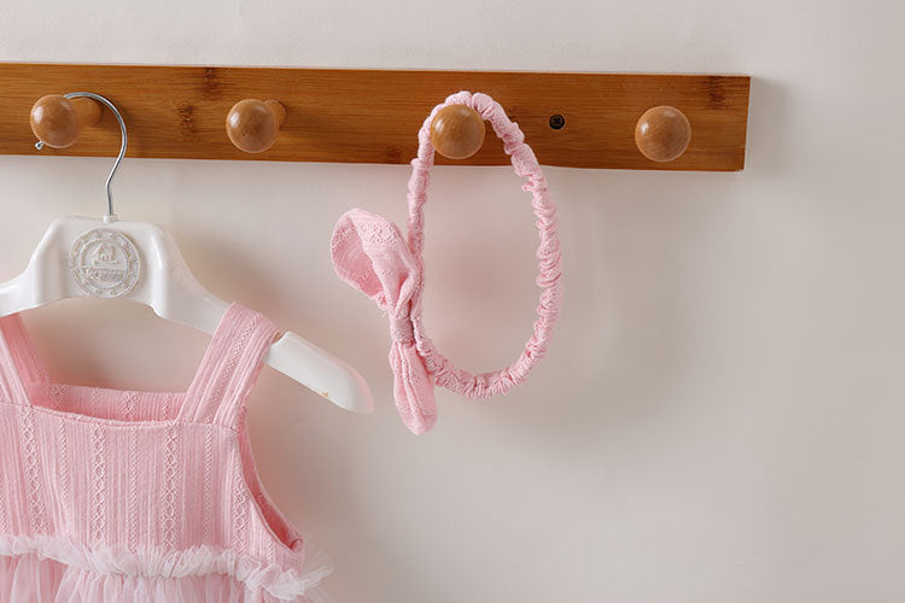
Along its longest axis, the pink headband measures 0.184 metres.
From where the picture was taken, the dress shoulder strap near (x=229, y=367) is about 0.628 metres away.
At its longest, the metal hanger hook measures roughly 0.072 metres.
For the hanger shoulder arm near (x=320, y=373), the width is 0.022 metres.
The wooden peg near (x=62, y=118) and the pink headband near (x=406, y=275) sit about 0.193 metres from each other.
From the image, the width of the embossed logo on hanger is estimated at 0.040 metres.
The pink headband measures 0.123 metres across.
